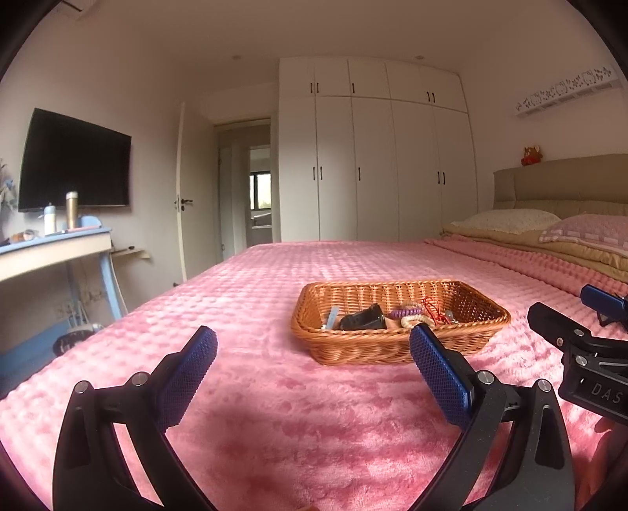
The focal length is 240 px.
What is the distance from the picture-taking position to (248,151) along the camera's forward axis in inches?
151.24

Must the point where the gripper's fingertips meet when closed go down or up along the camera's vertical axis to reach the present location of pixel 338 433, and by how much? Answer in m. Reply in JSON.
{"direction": "down", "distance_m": 0.114}

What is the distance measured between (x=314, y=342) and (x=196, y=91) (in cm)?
309.3

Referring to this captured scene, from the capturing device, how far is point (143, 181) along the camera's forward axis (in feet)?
5.133

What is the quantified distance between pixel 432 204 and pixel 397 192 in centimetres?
39.6

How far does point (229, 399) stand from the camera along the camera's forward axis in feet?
0.678

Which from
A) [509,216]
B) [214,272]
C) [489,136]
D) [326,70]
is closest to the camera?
[214,272]

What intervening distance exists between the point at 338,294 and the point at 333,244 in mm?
1008

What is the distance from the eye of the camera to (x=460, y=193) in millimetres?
2120

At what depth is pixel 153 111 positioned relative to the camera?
4.874ft

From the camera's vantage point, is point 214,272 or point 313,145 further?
point 313,145

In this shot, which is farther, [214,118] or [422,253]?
[214,118]

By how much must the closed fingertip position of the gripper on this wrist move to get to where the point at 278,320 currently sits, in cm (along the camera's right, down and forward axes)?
(-6.1, 7.0, 27.8)

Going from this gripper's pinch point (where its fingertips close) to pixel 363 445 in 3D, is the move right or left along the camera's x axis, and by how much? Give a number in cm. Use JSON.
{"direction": "right", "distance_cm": 4.1}

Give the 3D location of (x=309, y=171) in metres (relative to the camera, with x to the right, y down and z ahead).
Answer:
(-0.042, -0.812, 2.132)

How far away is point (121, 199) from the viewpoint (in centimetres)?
127.6

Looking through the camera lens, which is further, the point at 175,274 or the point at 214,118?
the point at 214,118

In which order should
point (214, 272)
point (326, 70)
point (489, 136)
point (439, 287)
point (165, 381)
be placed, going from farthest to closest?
point (326, 70), point (489, 136), point (214, 272), point (439, 287), point (165, 381)

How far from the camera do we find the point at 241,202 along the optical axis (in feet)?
12.830

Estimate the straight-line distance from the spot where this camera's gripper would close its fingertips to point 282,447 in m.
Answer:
0.122

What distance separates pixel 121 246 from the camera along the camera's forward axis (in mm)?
1373

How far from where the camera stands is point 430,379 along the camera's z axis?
8.4 centimetres

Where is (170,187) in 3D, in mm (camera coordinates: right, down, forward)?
(-1349, -685, 1918)

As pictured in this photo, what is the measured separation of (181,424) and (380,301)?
0.352 m

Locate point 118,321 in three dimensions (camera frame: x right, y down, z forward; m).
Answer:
(-0.401, 0.126, 0.364)

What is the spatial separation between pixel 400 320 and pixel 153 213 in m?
2.108

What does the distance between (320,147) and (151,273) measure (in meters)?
1.884
